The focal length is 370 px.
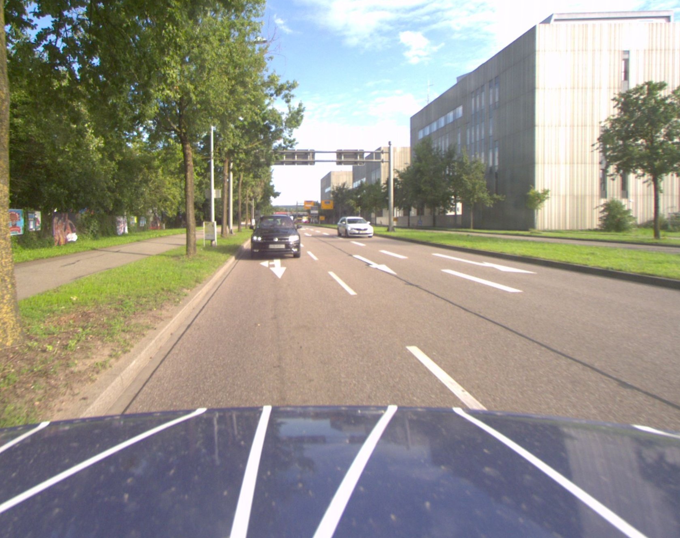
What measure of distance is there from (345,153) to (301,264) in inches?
701

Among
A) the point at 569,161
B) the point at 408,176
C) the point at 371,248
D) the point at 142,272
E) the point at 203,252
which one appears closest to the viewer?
the point at 142,272

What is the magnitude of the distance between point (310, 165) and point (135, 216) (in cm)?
1962

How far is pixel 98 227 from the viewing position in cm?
2158

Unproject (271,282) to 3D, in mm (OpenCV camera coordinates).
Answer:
(-1855, 344, 9582)

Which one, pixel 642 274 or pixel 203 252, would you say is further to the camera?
pixel 203 252

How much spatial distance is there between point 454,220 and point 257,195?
33093mm

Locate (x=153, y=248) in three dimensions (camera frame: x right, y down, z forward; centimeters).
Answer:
(-890, -87, 1623)

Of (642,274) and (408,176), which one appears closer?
(642,274)

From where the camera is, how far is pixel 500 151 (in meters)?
52.4

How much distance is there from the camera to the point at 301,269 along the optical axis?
11664 mm

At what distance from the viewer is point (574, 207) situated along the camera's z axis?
4752cm

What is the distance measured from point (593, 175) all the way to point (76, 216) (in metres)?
52.3

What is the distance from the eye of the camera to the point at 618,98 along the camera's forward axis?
25.8 m

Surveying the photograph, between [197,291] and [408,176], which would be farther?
[408,176]

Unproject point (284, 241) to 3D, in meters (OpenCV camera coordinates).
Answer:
(-2.17, -1.03, 13.79)

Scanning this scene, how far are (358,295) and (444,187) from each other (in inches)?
1756

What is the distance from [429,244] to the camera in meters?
19.3

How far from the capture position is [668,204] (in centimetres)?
4944

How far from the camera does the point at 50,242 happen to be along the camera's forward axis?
1509 centimetres

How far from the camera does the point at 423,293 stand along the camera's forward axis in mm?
8521

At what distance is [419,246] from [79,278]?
609 inches

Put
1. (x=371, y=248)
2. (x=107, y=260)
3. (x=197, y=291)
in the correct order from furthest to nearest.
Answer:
(x=371, y=248) > (x=107, y=260) > (x=197, y=291)
